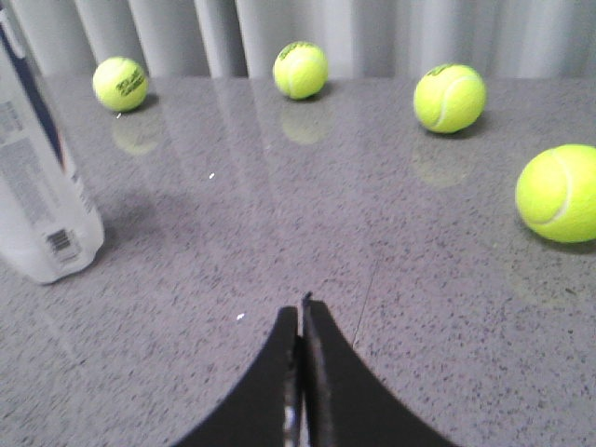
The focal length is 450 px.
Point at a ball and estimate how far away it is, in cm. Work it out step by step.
Pixel: (450, 93)
Edge pixels: (450, 64), (450, 132)
Size in the image = 132 - 64 = 68 px
Physical size ≈ 6.3 cm
Distance = focal length * physical size / size in the image = 450 * 6.3 / 68 = 41.7 cm
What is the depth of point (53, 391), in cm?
27.0
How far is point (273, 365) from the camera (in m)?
0.085
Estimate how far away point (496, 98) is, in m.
0.510
